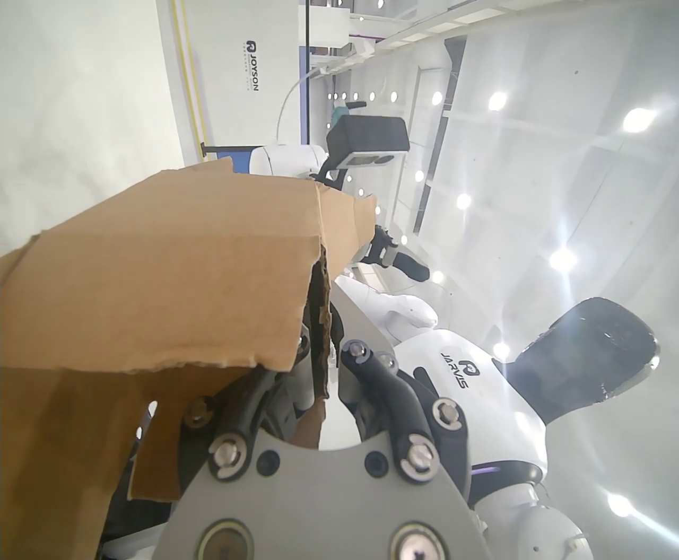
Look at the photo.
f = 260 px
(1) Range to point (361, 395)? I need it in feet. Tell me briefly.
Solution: Point (361, 395) lies at roughly 0.3 ft from the camera.
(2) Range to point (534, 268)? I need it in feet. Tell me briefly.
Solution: Point (534, 268) lies at roughly 11.4 ft from the camera.
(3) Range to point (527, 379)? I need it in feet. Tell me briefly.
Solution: Point (527, 379) lies at roughly 1.6 ft from the camera.
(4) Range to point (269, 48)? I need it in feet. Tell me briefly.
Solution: Point (269, 48) lies at roughly 7.4 ft from the camera.
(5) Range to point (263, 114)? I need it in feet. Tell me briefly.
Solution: Point (263, 114) lies at roughly 8.4 ft from the camera.
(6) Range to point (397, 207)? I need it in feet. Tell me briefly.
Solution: Point (397, 207) lies at roughly 20.4 ft from the camera.
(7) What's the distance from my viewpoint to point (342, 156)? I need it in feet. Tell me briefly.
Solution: The photo places point (342, 156) at a depth of 0.7 ft.
